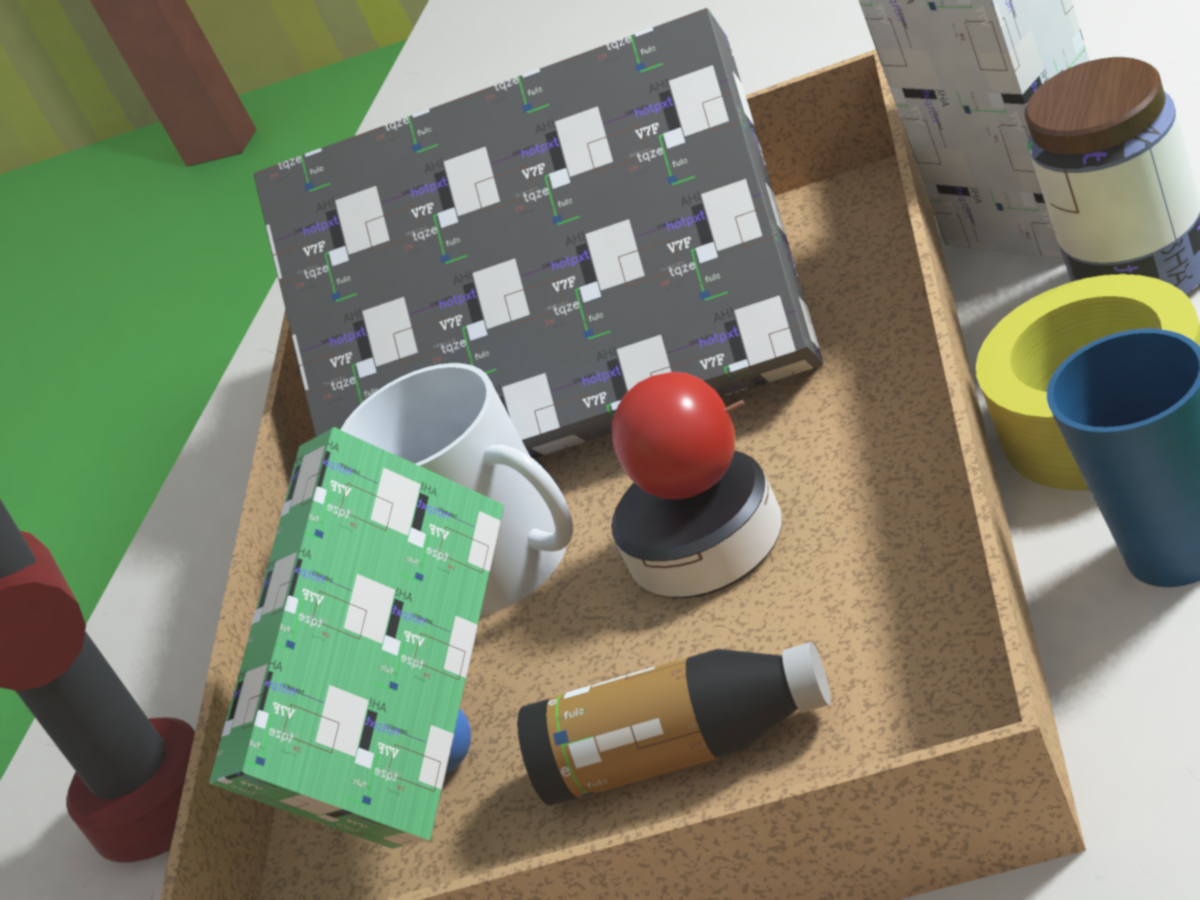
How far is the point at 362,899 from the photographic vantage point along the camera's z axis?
104.7 centimetres

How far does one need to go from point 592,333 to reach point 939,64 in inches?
9.43

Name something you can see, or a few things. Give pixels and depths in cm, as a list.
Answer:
- bottle [664,718]: 100.1 cm

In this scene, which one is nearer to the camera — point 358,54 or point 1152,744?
point 1152,744

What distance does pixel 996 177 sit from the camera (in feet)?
4.02

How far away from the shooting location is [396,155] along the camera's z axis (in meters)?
1.27

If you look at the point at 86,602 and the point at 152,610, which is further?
the point at 86,602

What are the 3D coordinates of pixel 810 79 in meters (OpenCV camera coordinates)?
(0.130, -0.229, 1.355)

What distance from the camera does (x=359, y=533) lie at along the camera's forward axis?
1.02m

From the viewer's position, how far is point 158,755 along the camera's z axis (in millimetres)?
1133

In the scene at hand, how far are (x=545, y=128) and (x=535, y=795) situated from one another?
399 mm

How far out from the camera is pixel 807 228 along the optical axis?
1.36m

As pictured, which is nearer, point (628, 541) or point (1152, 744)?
point (1152, 744)

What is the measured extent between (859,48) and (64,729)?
2.439 feet

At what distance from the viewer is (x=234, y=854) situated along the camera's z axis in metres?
1.06

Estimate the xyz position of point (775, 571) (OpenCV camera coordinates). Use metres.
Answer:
(0.089, 0.062, 1.117)

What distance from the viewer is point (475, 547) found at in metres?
1.06

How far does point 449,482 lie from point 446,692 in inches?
4.04
